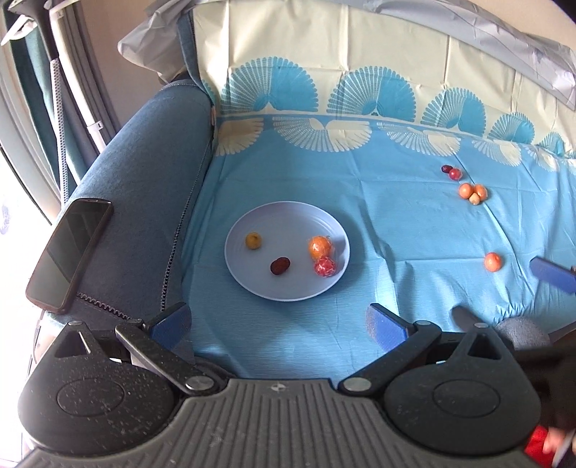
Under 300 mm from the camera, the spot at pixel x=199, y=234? nope
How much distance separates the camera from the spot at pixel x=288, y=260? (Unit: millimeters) Maybe 407 mm.
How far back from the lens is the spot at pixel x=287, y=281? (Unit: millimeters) 395 mm from the camera.
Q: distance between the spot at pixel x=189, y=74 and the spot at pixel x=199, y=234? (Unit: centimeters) My estimate is 51.0 cm.
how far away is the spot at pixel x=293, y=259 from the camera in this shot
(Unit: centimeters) Depth: 42.1 cm.
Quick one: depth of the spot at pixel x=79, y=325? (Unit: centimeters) 8.0 cm from the camera.
